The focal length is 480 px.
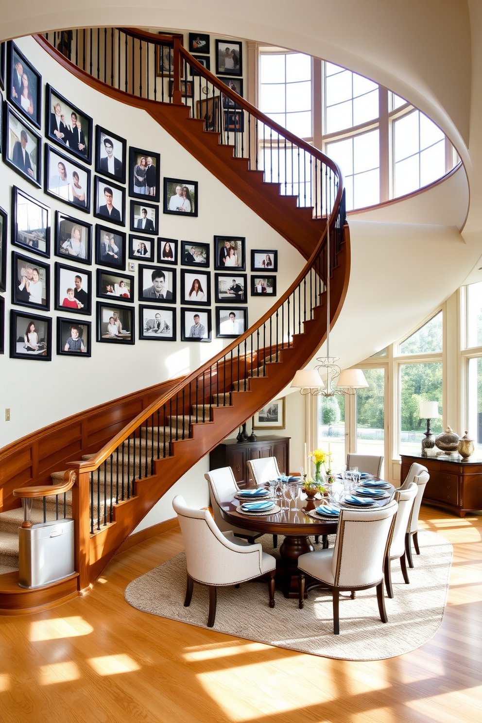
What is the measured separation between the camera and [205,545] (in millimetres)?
3660

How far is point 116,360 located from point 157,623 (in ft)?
10.8

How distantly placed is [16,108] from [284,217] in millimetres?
3846

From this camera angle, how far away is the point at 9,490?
4.71 m

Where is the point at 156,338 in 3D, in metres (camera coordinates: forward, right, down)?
(6.61, -1.15, -0.32)

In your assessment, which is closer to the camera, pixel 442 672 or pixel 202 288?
pixel 442 672

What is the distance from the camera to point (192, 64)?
285 inches

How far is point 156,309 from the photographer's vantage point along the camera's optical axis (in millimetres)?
6637

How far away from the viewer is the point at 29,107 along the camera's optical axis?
16.1 feet

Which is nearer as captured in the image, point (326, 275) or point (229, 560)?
point (229, 560)

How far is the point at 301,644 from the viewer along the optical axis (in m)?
3.35

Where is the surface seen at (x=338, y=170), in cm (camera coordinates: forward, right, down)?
(619, 125, -244)

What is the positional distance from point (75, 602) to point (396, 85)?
4.44 meters

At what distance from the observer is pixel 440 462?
22.8 feet

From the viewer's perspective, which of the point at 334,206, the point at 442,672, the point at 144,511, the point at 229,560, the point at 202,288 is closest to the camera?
the point at 442,672

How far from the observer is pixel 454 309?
7.68 m

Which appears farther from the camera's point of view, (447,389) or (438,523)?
(447,389)

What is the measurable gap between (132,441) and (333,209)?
12.5 ft

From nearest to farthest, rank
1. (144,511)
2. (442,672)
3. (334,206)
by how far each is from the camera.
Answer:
(442,672)
(144,511)
(334,206)

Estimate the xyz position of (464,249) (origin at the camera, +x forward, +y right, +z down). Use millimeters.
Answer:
(6320, 2916, -1457)

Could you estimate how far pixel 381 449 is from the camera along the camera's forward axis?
28.2 ft

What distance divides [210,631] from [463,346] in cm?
589

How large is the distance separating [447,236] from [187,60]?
476cm
